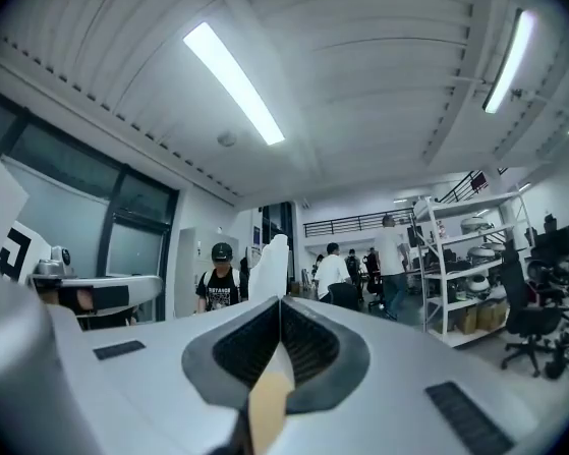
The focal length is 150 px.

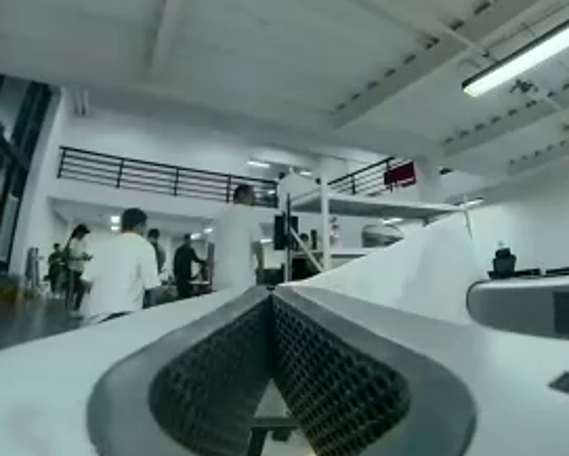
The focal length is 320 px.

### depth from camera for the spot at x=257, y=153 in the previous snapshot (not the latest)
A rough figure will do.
199 cm

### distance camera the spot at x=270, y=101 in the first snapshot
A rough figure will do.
127 cm

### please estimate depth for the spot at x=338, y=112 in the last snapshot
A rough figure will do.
302 cm

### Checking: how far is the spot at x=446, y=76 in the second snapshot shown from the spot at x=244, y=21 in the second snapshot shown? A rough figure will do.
182 cm

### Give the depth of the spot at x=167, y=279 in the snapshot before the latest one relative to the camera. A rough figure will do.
183 cm

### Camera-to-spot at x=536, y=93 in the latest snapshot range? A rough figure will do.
224 cm

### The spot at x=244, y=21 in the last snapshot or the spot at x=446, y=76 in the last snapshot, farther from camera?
the spot at x=446, y=76 in the last snapshot

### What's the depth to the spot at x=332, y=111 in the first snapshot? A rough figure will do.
138 cm

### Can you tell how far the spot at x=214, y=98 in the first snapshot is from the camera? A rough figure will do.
116 cm

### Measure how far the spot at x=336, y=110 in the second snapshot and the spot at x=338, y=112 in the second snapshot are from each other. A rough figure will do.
4 cm

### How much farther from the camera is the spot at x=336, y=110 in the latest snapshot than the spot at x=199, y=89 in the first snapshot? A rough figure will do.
202 cm

